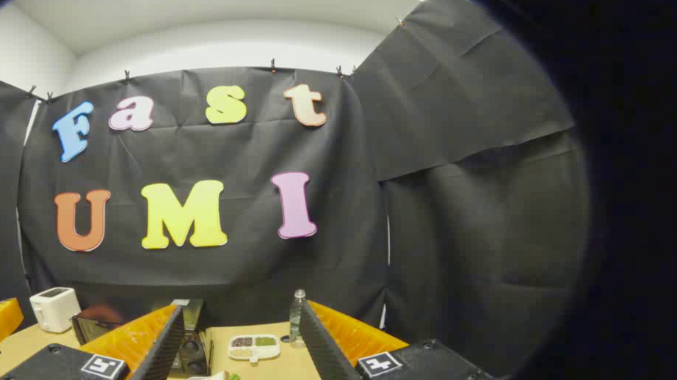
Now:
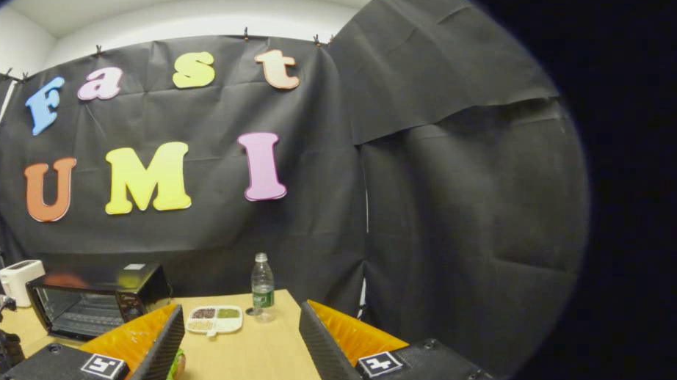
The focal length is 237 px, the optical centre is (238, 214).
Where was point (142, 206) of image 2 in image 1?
[179, 242]
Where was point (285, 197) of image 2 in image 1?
[315, 234]
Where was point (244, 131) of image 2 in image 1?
[277, 170]
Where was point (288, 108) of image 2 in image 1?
[316, 145]
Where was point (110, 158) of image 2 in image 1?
[146, 193]
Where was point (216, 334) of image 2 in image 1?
[258, 360]
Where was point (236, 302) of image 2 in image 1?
[271, 331]
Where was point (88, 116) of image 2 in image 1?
[121, 147]
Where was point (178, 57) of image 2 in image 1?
[210, 90]
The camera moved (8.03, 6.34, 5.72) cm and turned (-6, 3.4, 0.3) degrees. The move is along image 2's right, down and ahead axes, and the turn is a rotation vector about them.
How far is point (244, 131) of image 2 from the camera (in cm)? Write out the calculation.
Match in image 1: (277, 170)
Lens distortion: too large to triangulate
Depth ≈ 89.9 cm
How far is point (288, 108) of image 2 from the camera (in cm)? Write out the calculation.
Match in image 1: (316, 145)
Lens distortion: too large to triangulate
Depth ≈ 88.6 cm
